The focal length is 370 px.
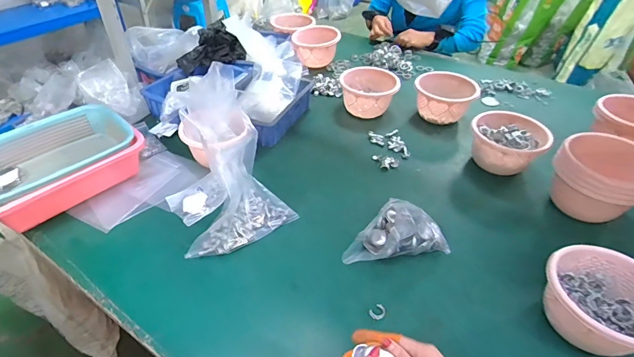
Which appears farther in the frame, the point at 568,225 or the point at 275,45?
the point at 275,45

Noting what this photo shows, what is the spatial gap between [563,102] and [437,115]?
0.460m

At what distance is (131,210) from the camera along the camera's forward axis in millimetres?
684

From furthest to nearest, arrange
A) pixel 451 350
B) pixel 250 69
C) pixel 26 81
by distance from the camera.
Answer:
1. pixel 26 81
2. pixel 250 69
3. pixel 451 350

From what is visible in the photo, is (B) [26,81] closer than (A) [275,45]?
No

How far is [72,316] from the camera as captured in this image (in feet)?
3.392

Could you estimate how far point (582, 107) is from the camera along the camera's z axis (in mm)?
1140

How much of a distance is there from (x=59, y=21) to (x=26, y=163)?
2.040m

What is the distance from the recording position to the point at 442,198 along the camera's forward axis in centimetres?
78.6

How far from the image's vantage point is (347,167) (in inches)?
33.69

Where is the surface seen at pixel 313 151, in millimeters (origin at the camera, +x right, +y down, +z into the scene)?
(-11, -63, 883)

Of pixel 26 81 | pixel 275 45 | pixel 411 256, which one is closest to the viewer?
pixel 411 256

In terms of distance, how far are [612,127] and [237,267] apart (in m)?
0.859

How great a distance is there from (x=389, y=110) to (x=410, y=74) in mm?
223

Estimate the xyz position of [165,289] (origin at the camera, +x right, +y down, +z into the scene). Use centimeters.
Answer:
(-24.2, 17.7, 56.4)

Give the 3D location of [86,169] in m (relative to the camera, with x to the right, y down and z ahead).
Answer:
(-0.448, -0.018, 0.680)

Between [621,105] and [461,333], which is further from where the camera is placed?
[621,105]

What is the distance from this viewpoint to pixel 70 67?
208.2 cm

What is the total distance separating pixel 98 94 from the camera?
2.779 ft

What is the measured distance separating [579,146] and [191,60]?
94.1 centimetres

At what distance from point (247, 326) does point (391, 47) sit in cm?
114.9

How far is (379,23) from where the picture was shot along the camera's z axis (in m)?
1.392

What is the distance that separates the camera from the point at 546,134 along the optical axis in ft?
2.734
